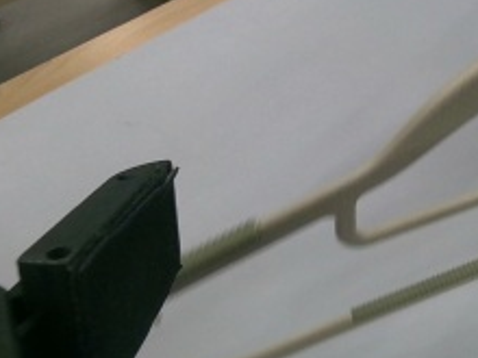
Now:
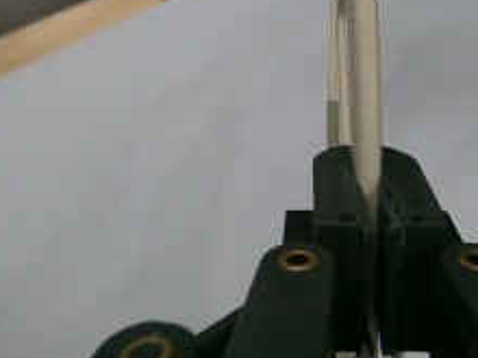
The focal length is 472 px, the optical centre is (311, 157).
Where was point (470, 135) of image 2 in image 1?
out of view
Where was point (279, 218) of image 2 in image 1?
hidden
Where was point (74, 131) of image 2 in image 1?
[121, 138]
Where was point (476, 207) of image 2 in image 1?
out of view
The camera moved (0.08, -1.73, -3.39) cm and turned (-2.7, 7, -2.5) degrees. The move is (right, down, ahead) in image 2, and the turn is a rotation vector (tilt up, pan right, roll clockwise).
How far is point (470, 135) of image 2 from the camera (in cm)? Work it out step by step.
In image 1: out of view, so can't triangulate
Estimated depth: about 38.5 cm
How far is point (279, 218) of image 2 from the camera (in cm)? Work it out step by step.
In image 1: hidden, so can't triangulate
Estimated depth: about 32.1 cm
